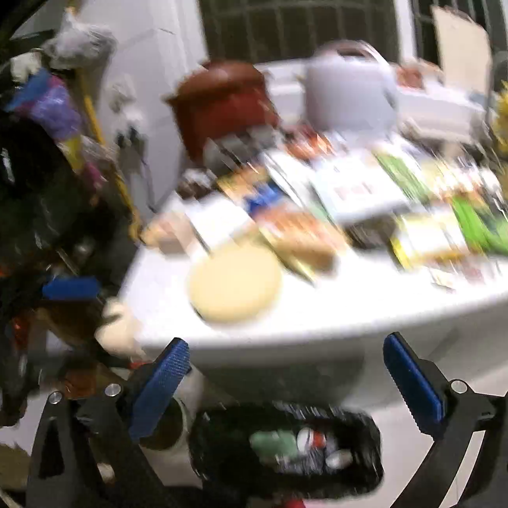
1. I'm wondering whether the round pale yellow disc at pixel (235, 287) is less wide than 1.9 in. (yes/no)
No.
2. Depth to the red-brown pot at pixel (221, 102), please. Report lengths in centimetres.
33.7
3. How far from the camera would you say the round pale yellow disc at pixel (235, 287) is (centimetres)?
20.1
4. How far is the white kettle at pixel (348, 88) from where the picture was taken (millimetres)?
330
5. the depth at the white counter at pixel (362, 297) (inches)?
7.9
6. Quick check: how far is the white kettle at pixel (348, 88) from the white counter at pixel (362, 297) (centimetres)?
37.9
